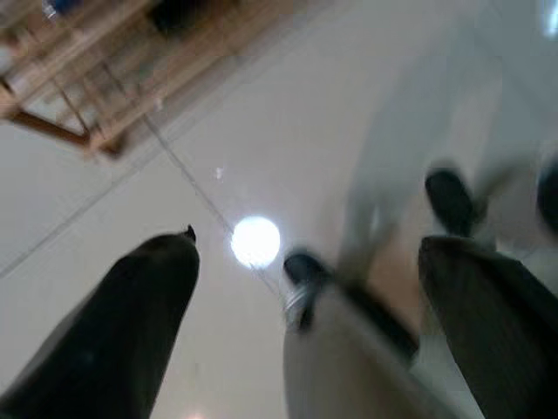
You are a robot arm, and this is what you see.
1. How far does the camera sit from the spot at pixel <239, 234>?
673 millimetres.
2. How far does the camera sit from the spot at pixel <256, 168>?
670 millimetres.
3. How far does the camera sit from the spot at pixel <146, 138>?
673 millimetres.
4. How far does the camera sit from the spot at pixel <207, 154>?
671 millimetres.
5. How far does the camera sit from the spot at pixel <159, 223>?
683 millimetres.
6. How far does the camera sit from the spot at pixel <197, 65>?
654 millimetres.
